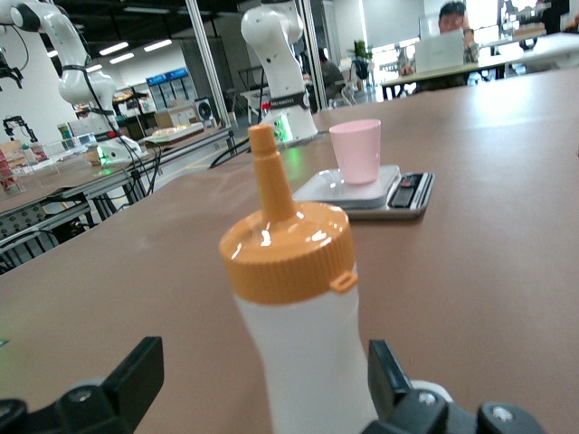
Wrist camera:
Determine the distance from the spot at (196, 373) to the bottle near (308, 353). Answer in centimeters. Roughly is fine. -> 19 cm.
Quick one: depth of the bottle near (308, 353) in centimeters? Roughly is fine. -> 15 cm.
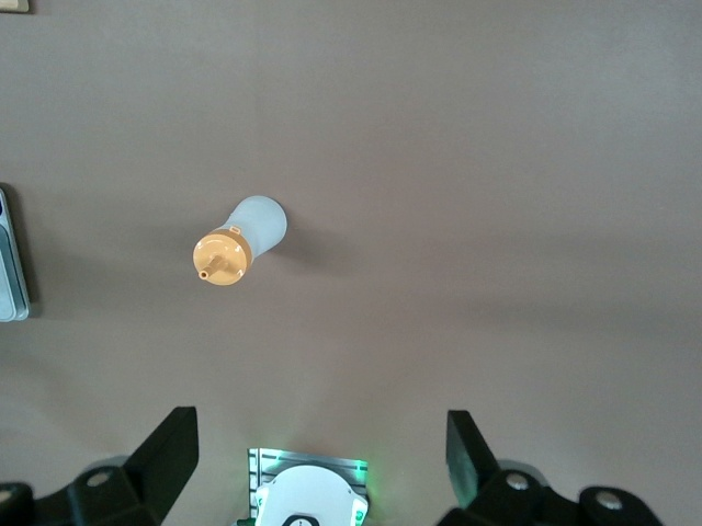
Determine the distance from the sauce bottle near (241, 243) to the spot at (675, 363). Answer in centimeters. Roughly is fine. -> 59 cm.
Quick one: depth of the spot at (407, 422) in centimeters? Roughly is fine. -> 65 cm.
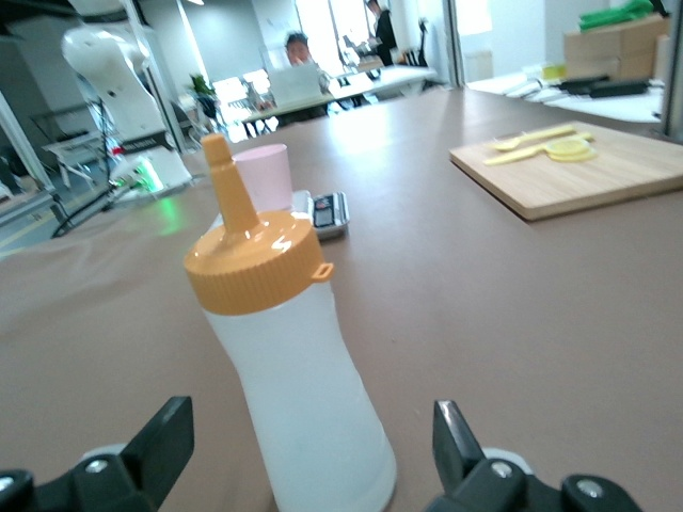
Determine the distance from the orange nozzle cap near (255, 256) to the spot at (220, 317). Answer in centimeters. Roughly is fine. -> 3 cm.
Quick one: depth of the spot at (393, 191) in centimeters? Roughly is fine. -> 68 cm.
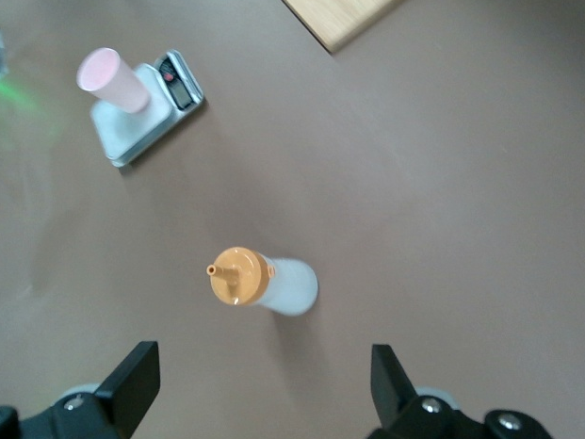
Determine the distance from the spot at (165, 311) to the bottle near (262, 283). Answer in centimeters. Roughly is fine. -> 28 cm.
Quick one: depth of the cup near (111, 79) in centimeters? Roughly is fine. -> 54 cm.
